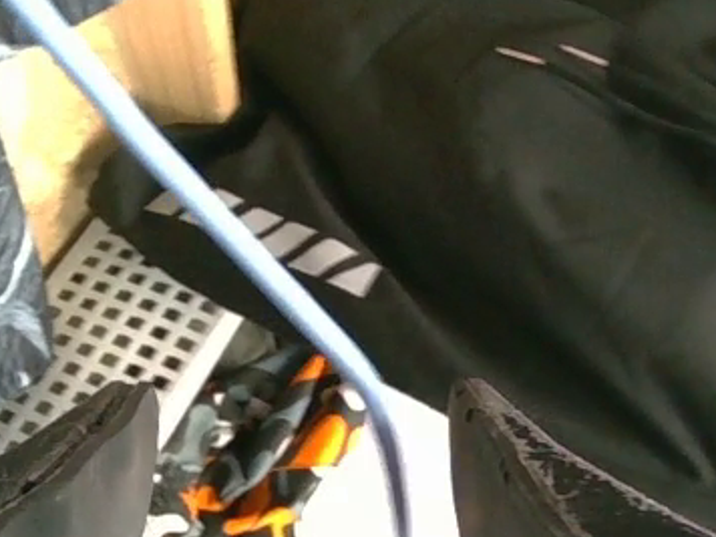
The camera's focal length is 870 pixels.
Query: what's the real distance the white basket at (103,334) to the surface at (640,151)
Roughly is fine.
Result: 10 inches
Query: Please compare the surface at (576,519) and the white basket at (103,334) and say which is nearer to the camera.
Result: the surface at (576,519)
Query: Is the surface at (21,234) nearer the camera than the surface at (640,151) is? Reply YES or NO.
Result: YES
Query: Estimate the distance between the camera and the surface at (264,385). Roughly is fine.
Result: 17 inches
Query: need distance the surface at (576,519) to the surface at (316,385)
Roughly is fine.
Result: 14 inches
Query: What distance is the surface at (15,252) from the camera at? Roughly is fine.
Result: 12 inches
